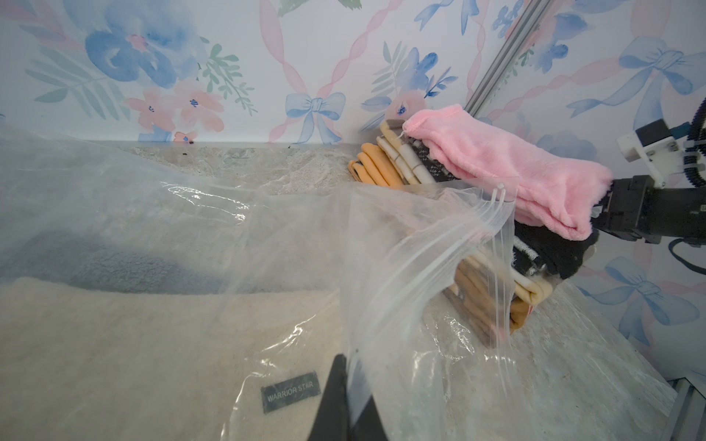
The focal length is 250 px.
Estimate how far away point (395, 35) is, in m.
0.52
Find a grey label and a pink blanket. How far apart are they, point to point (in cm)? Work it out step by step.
Grey label: at (283, 394), depth ≈ 20.8 cm
Pink blanket: at (562, 186), depth ≈ 34.9 cm
Difference across the image ≈ 40.4 cm
Depth difference = 34.9 - 20.8 = 14.1 cm
Straight-line distance = √(difference across the image² + depth difference²) = √(40.4² + 14.1²) = 42.8 cm
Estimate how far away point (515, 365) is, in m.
0.38
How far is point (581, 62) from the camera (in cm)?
55.8
